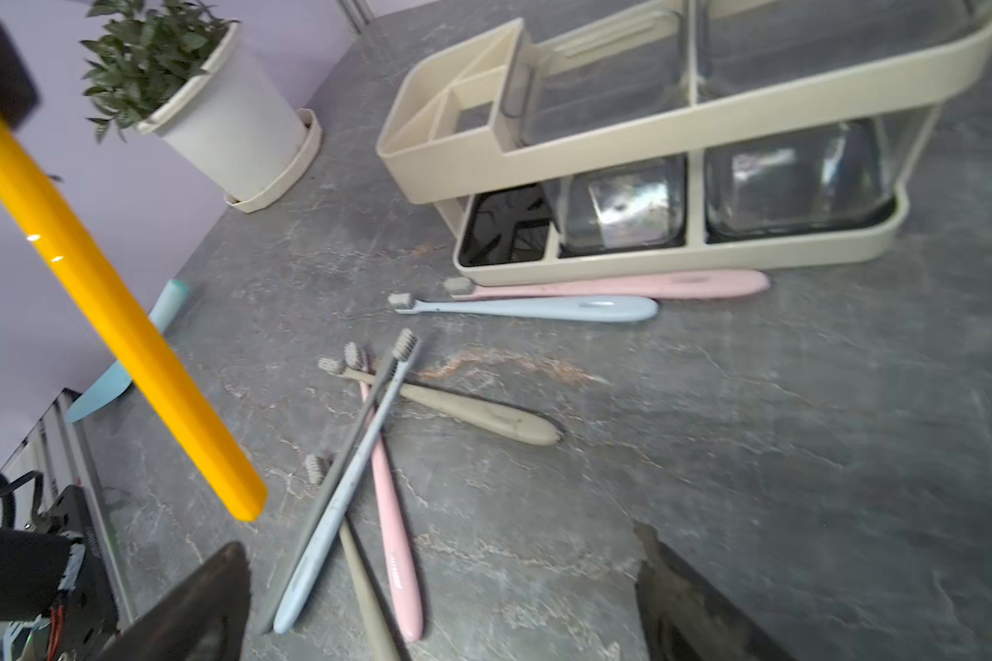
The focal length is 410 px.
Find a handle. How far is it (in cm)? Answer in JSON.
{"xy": [597, 308], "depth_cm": 23.8}
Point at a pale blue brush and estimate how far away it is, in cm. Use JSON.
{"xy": [113, 382], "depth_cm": 49.9}
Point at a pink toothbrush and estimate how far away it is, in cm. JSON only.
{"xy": [707, 282], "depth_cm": 21.4}
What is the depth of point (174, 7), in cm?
42.3
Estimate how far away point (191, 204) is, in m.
0.595
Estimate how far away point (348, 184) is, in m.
0.461
